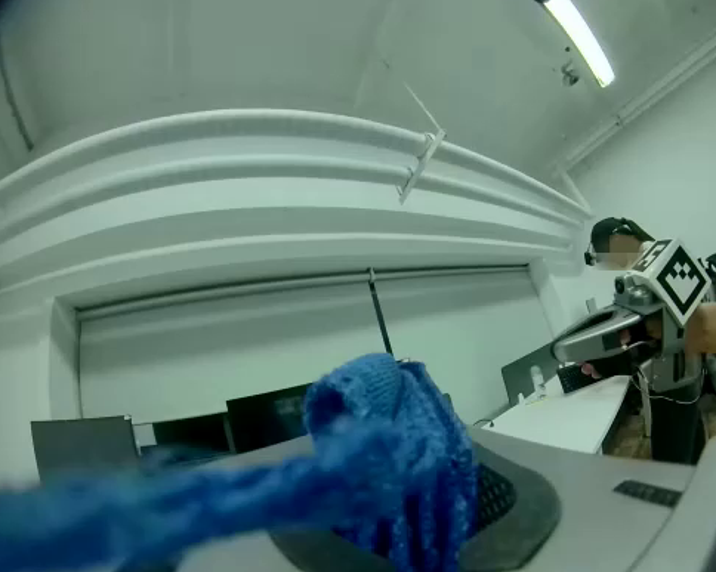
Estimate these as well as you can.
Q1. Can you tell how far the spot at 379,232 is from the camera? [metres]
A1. 1.395 metres or so.

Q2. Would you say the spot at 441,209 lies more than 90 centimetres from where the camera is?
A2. yes

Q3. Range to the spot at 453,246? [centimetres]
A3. 145.6 centimetres, roughly.

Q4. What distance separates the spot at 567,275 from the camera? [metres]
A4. I'd estimate 1.862 metres.

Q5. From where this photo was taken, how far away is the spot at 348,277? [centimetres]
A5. Close to 136.3 centimetres.

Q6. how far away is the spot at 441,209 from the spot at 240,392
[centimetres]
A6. My estimate is 160.4 centimetres.

